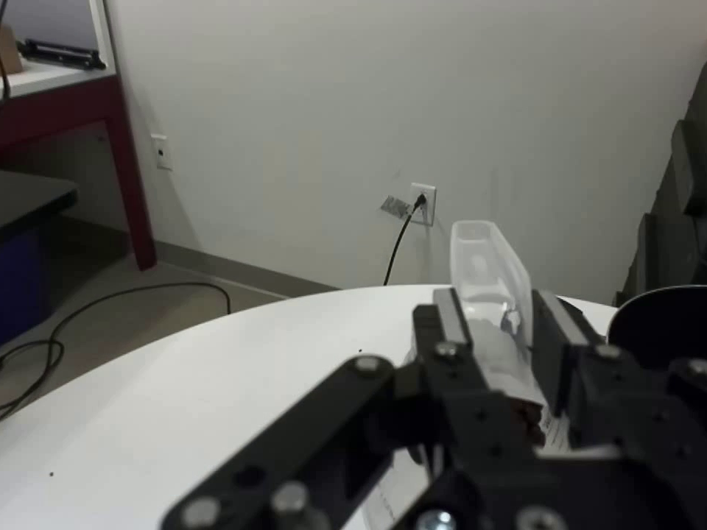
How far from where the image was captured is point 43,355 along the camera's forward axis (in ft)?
5.80

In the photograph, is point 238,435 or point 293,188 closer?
point 238,435

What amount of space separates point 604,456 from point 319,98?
1405 millimetres

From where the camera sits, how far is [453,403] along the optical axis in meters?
0.10

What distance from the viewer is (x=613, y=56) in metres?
1.04

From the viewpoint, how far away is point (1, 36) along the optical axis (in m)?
1.45

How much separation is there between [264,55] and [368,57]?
0.985ft

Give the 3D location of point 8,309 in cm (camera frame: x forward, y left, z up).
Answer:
(172.2, 104.5, -13.6)

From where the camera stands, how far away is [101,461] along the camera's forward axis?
1.401 ft

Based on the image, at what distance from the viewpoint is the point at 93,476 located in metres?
0.41

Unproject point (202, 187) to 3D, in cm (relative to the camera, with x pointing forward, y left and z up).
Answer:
(179.4, 48.6, 25.3)

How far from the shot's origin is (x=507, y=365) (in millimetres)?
159

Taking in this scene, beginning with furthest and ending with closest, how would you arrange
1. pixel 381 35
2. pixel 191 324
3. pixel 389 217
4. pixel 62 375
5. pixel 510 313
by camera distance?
pixel 191 324 → pixel 62 375 → pixel 389 217 → pixel 381 35 → pixel 510 313

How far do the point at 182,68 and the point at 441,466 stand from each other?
164.1 centimetres

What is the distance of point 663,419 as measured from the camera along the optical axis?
0.09 meters

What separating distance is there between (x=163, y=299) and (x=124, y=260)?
362mm

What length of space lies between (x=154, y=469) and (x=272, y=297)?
153.7cm

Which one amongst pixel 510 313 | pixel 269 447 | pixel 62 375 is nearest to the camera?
pixel 269 447

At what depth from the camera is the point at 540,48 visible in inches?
43.18

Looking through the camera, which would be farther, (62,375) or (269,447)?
(62,375)

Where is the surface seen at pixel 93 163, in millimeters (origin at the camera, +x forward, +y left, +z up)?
(1964, 909, 358)

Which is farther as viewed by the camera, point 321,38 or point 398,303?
point 321,38

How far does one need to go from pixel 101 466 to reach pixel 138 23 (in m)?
1.44
